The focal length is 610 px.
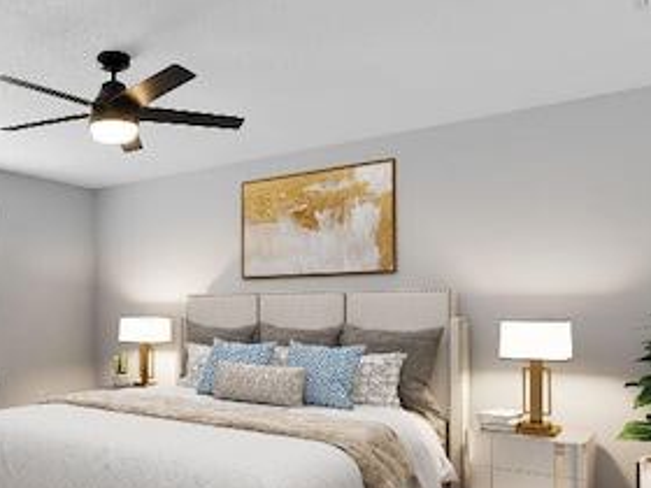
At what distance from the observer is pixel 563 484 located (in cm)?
364

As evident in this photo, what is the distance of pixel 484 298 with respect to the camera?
180 inches

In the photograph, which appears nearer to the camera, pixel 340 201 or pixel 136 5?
pixel 136 5

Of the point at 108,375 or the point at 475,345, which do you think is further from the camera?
the point at 108,375

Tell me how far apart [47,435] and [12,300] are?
279 centimetres

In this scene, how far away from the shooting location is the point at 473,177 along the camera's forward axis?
4698 mm

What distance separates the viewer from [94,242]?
626cm

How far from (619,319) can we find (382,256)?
1529 mm

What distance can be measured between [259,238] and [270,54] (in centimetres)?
225

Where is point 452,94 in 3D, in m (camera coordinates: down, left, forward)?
(-0.90, -0.71, 4.22)

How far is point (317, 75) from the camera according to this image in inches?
145

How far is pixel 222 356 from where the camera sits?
14.9ft

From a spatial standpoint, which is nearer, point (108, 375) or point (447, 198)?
point (447, 198)

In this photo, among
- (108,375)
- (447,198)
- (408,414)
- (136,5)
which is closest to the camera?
(136,5)

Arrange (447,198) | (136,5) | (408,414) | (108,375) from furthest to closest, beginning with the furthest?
(108,375)
(447,198)
(408,414)
(136,5)

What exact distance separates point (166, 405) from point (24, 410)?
0.90m

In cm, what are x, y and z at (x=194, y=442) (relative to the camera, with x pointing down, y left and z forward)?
(96, 63, 282)

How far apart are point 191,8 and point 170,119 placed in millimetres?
519

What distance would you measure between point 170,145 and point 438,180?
6.67ft

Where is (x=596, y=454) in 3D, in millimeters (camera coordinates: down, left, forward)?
(1324, -1598, 4188)

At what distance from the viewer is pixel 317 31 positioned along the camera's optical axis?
3129 millimetres

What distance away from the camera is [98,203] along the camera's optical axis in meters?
6.29

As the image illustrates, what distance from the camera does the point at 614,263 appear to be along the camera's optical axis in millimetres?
4285
